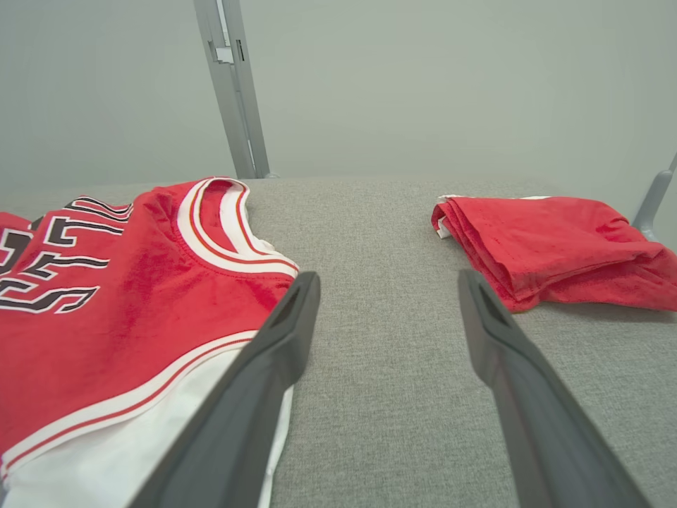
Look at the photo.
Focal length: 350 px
how far away is pixel [464, 132] from the camera in this shot
A: 46.3 cm
B: 31.6 cm
C: 21.6 cm
D: 67.8 cm
D
what is distance of pixel [332, 330] to the camera
A: 44.5 cm
B: 24.1 cm
B
Depth to pixel [575, 118], please.
A: 31.1 cm
B: 65.6 cm
B
